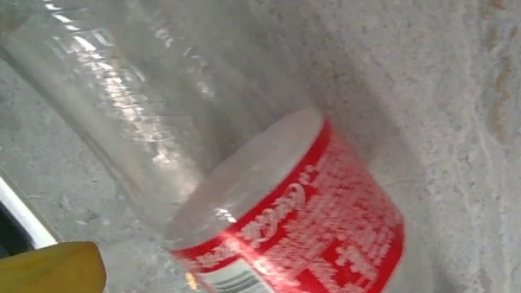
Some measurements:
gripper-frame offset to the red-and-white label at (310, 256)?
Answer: Left by 0.2 in, down by 0.8 in and forward by 0.9 in
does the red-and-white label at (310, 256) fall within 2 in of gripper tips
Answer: Yes
